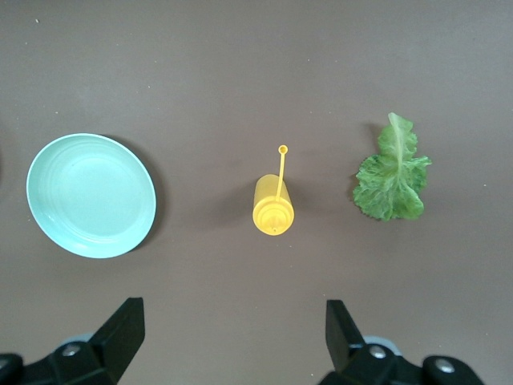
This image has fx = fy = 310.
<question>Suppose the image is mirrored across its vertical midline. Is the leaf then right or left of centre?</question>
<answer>Left.</answer>
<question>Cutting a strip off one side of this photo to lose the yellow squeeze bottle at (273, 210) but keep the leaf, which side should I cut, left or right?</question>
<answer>Left.</answer>
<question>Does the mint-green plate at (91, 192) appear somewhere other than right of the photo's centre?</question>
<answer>Yes.</answer>
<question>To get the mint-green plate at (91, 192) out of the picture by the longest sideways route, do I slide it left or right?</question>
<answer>Right.</answer>
